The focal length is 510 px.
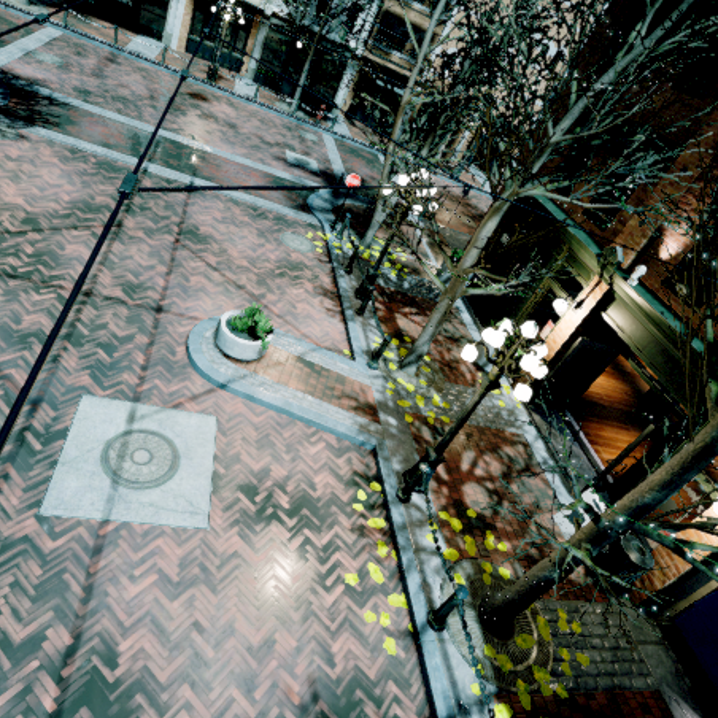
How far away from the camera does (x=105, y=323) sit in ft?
30.1

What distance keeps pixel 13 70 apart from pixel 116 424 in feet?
49.4

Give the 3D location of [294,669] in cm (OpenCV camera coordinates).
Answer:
(-77, 367, 627)

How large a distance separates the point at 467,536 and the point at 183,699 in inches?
192

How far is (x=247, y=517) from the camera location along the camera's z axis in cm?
748

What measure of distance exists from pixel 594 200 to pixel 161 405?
10591 millimetres

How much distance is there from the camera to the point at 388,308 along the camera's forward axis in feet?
44.8

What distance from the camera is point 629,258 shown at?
10.3 m

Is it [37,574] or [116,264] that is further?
[116,264]

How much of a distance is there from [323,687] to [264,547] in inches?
72.2

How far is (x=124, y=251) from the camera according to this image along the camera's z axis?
11.0 meters

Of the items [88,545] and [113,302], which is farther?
[113,302]

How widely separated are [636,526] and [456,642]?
2.97 metres

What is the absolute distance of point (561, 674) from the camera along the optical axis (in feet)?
24.8

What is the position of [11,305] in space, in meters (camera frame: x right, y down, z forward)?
(-5.93, -0.92, 8.56)

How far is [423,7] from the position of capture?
1026 inches

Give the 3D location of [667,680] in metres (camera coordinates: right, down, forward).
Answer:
(4.78, 4.96, 8.26)

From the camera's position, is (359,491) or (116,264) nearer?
(359,491)

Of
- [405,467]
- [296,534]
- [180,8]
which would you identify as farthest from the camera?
[180,8]

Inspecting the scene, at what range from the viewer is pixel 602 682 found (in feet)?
25.4

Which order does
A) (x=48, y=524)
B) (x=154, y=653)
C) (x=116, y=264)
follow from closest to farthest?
1. (x=154, y=653)
2. (x=48, y=524)
3. (x=116, y=264)

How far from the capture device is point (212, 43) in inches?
1012

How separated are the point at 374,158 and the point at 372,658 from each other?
917 inches
